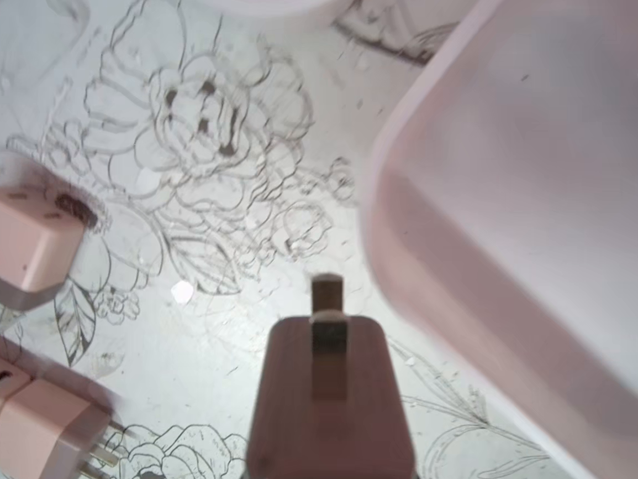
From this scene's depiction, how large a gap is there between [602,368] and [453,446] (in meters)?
0.09

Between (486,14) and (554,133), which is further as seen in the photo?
(554,133)

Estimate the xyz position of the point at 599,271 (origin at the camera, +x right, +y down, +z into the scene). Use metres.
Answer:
(0.149, 0.016, 0.193)

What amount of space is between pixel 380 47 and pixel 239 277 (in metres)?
0.13

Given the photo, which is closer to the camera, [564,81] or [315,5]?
[315,5]

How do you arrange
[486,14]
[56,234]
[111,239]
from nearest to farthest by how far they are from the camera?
[486,14] → [56,234] → [111,239]

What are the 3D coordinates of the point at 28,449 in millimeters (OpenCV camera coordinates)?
(-149, 101, 192)

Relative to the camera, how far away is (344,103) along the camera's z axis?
18.6 centimetres

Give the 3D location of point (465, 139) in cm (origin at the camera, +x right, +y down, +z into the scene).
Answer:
(7.3, -4.6, 18.5)

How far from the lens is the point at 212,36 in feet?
0.60

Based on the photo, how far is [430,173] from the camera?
0.19 metres

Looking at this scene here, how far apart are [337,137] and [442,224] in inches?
2.71

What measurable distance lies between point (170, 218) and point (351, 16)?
129 millimetres

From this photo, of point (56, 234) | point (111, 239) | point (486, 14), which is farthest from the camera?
point (111, 239)

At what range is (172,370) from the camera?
212 mm

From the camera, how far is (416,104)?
0.12m

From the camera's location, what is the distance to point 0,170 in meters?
0.20

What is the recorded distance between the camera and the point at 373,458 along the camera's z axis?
61 mm

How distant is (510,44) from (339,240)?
0.390 feet

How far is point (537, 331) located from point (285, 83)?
181 millimetres

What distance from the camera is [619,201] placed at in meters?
0.19

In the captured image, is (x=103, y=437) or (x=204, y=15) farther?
(x=103, y=437)

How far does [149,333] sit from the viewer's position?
0.21 meters
